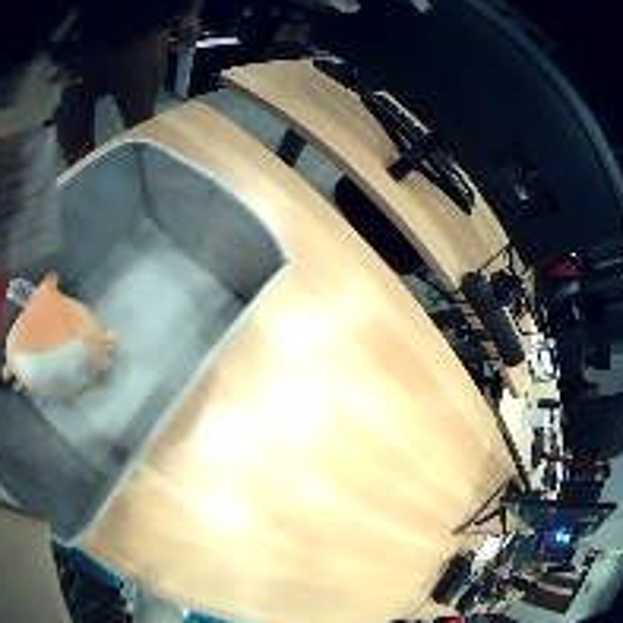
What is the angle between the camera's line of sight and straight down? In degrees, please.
29

